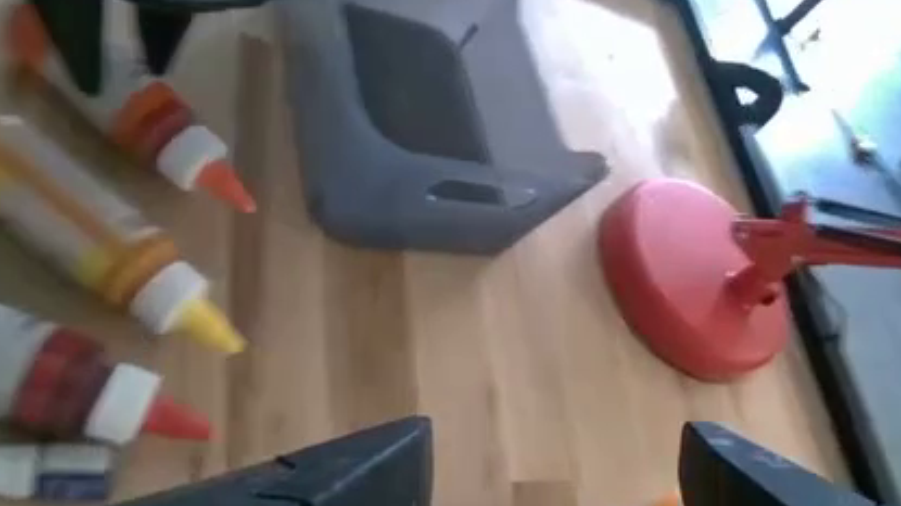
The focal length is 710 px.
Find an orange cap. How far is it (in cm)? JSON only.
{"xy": [218, 181], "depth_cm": 31.3}
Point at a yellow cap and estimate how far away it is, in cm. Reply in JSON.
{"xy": [205, 322], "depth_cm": 27.9}
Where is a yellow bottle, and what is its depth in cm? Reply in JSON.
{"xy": [20, 181], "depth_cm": 26.0}
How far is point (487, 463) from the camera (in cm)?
33.8
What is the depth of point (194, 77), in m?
0.35
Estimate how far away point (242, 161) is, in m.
0.34
